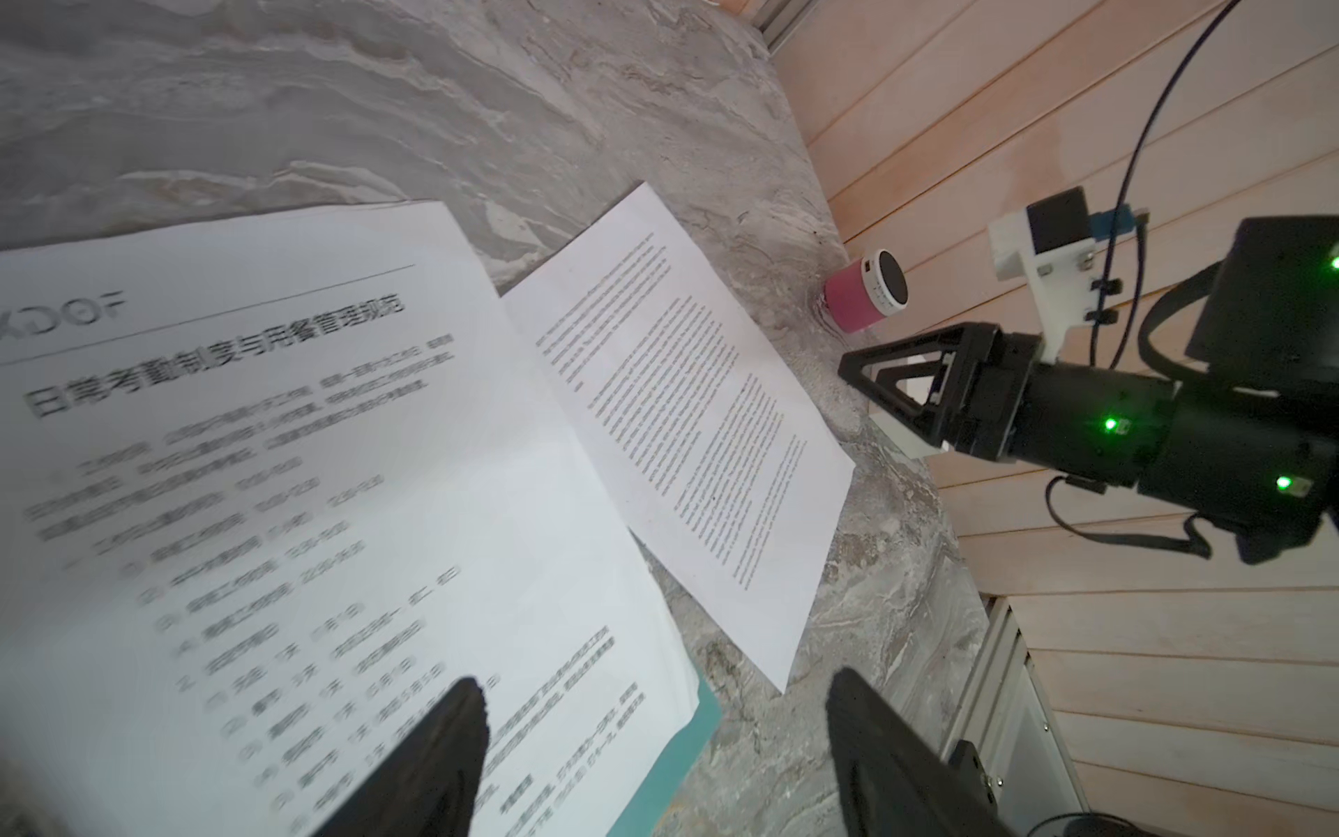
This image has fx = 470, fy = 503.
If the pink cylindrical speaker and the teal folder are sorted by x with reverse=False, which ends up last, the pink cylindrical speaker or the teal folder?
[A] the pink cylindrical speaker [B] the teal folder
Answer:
A
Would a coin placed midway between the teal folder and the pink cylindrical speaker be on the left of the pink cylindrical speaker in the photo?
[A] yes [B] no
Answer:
A
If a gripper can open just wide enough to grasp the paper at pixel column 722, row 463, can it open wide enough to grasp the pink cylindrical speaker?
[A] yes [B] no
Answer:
A
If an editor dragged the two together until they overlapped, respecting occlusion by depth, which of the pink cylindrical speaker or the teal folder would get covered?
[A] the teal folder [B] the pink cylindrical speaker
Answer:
B
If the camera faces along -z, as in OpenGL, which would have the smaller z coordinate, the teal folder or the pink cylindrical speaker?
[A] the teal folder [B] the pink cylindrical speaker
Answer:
B
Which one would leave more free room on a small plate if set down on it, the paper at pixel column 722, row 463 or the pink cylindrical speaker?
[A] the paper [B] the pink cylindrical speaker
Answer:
B
